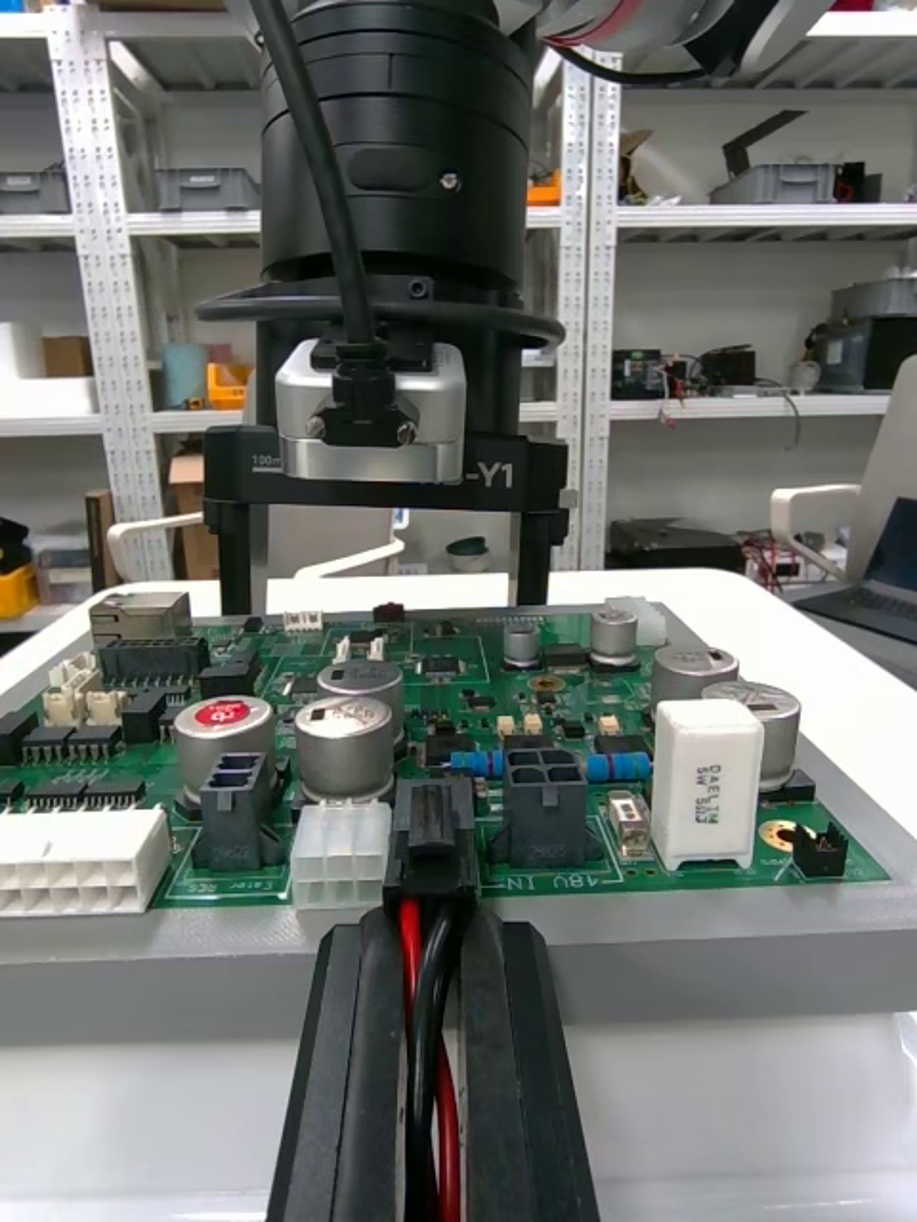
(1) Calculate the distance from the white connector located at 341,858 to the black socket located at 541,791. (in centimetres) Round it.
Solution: 3
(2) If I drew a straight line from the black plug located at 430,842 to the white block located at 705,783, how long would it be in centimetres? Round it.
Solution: 4
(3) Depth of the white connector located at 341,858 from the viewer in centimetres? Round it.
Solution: 11
